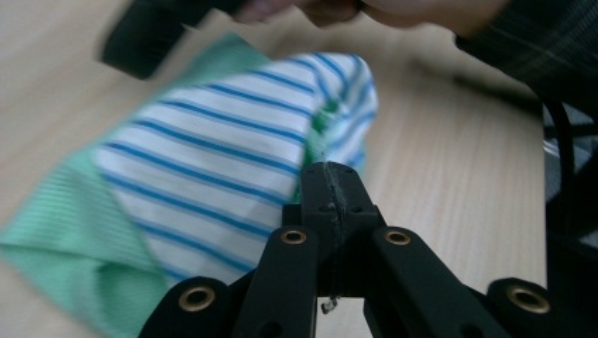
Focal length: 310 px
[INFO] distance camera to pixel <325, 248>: 0.078 metres
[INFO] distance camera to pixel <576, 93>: 0.214 metres
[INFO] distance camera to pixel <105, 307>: 0.123 metres
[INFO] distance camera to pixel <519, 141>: 0.230 metres
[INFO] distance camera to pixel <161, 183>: 0.130 metres
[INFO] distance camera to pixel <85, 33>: 0.207 metres
